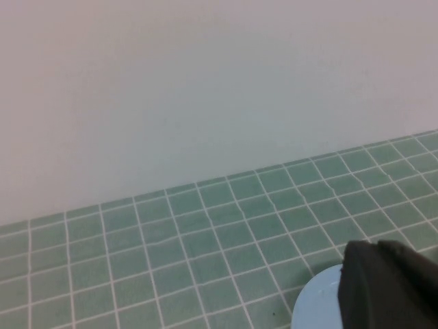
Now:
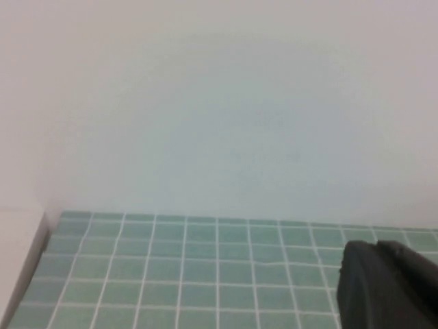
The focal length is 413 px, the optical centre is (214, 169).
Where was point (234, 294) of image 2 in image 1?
[131, 288]
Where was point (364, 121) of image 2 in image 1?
[221, 77]
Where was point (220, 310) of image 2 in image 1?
[118, 311]
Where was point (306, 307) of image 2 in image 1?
[204, 279]
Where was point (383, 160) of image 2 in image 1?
[250, 109]
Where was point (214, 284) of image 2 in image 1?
[107, 283]
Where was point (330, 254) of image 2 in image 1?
[220, 214]
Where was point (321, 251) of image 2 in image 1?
[211, 213]
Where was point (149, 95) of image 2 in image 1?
out of view
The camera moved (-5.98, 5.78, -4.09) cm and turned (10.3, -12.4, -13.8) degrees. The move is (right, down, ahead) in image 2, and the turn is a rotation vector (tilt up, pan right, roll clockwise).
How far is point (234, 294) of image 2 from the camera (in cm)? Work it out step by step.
Same point in image 1: (131, 288)
Lens distortion: small
Corrected for the turn = (131, 288) rotated by (-10.3, 12.4, 13.8) degrees = (182, 355)
Parallax in y = 355 − 294 = 61 px
Pixels from centre = 355 − 169 = 186 px
Depth = (focal length × move down − pixels from centre × move ahead) / parallax = (413 × 5.78 − 186 × (-4.09)) / 61 = (2387.14 − (-760.74)) / 61 = 3147.88 / 61 = 51.6 cm
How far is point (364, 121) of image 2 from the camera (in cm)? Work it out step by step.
Same point in image 1: (221, 77)
Lens distortion: small
Corrected for the turn = (221, 77) rotated by (-10.3, 12.4, 13.8) degrees = (324, 166)
Parallax in y = 166 − 121 = 45 px
Pixels from centre = 166 − 169 = -3 px
Depth = (focal length × move down − pixels from centre × move ahead) / parallax = (413 × 5.78 − (-3) × (-4.09)) / 45 = (2387.14 − 12.27) / 45 = 2374.87 / 45 = 52.8 cm
